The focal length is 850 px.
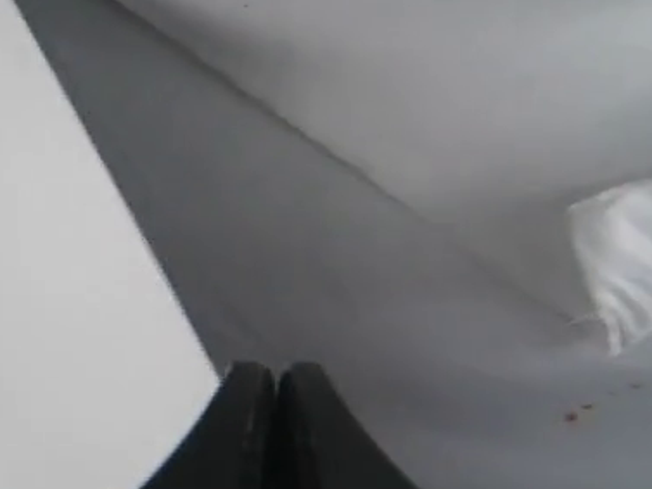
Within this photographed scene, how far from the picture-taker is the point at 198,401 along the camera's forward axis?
0.620m

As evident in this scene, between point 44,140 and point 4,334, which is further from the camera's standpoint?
point 44,140

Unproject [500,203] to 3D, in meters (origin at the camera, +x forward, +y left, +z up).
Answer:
(0.850, -0.170, 0.041)

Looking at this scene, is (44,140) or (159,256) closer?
(44,140)

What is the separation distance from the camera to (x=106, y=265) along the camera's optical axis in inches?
23.90

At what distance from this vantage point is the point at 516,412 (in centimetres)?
89.7

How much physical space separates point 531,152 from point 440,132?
0.089 meters

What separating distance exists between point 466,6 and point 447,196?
0.184 m

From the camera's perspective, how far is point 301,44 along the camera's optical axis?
0.875 meters

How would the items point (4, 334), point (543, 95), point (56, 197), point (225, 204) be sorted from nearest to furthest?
point (4, 334), point (56, 197), point (543, 95), point (225, 204)

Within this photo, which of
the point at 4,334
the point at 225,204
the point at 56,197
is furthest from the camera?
the point at 225,204

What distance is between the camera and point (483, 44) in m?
0.818

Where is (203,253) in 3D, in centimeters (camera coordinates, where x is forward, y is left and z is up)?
(95.9, 13.9, -1.0)

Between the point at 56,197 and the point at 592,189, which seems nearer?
the point at 56,197

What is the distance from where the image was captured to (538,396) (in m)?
0.886

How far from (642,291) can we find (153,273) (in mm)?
449

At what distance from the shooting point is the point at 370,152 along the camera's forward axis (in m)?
0.878

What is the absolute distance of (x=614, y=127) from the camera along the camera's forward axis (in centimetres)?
80.1

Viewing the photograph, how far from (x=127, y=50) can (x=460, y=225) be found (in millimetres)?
412

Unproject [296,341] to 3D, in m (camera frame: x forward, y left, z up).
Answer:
(0.950, 0.033, -0.108)

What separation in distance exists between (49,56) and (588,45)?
585mm

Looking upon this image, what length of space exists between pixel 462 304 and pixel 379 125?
20.3 centimetres

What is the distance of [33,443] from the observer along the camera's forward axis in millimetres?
480
